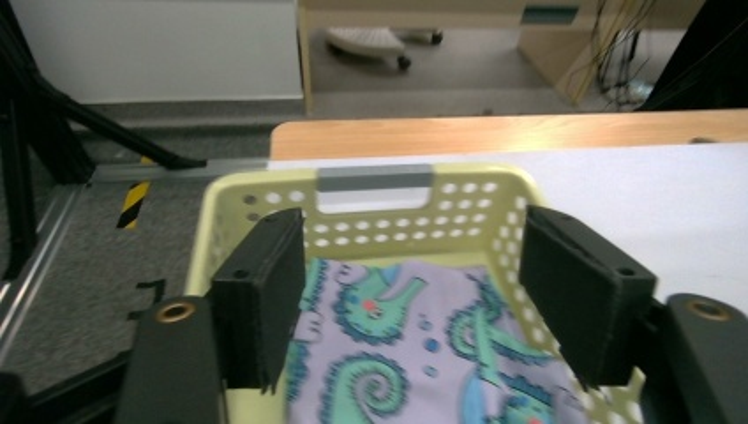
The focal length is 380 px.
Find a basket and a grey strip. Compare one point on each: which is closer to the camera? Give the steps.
Basket: at (452, 225), depth ~ 29.4 cm
Grey strip: at (357, 179), depth ~ 25.3 cm
Compare the depths: 25.3 < 29.4
Answer: grey strip
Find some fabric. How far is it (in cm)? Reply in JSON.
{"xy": [408, 352], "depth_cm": 22.6}
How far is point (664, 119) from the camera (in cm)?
52.4
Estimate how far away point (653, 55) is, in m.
2.001
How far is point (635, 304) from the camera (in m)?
0.069
